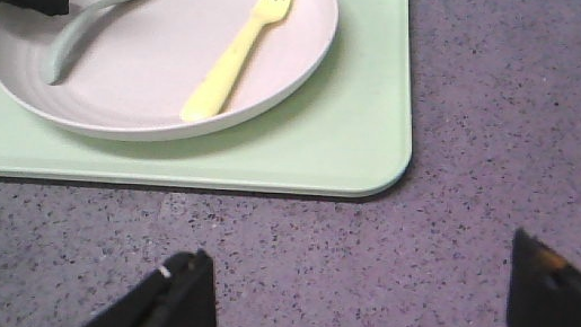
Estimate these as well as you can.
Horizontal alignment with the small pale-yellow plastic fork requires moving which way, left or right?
Left for the small pale-yellow plastic fork.

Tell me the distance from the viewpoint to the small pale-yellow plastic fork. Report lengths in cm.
The camera is 35.0 centimetres from the small pale-yellow plastic fork.

